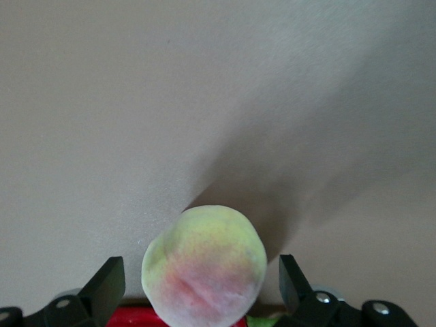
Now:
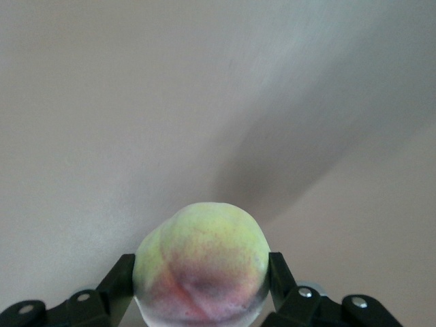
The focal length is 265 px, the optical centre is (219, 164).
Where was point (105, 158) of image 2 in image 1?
[102, 44]
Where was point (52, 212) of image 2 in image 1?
[47, 125]
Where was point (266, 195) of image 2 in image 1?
[320, 68]
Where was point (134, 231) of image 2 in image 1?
[143, 140]
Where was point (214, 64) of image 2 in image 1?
out of view
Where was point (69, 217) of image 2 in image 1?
[66, 129]
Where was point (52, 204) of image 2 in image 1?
[46, 113]
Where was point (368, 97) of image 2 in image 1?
out of view
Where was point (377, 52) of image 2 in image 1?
out of view
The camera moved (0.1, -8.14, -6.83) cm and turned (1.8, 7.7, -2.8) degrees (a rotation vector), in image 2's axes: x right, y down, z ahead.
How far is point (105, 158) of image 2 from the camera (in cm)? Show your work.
Same point in image 1: (102, 44)
Lens distortion: small
Without the rotation = (102, 44) rotated by (-1.8, -7.7, 2.8) degrees = (65, 39)
Parallax in y = 39 − 158 = -119 px
Pixels from centre = 39 − 164 = -125 px
Depth = (focal length × move down − pixels from centre × move ahead) ÷ parallax = (265 × (-8.14) − (-125) × (-6.83)) ÷ (-119) = (-2157.1 − 853.75) ÷ (-119) = -3010.85 ÷ (-119) = 25.3 cm
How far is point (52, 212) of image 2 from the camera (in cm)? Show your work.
Same point in image 1: (47, 125)
Lens distortion: small
Without the rotation = (47, 125) rotated by (-1.8, -7.7, 2.8) degrees = (-6, 120)
Parallax in y = 120 − 212 = -92 px
Pixels from centre = 120 − 164 = -44 px
Depth = (focal length × move down − pixels from centre × move ahead) ÷ parallax = (265 × (-8.14) − (-44) × (-6.83)) ÷ (-92) = (-2157.1 − 300.52) ÷ (-92) = -2457.62 ÷ (-92) = 26.7 cm
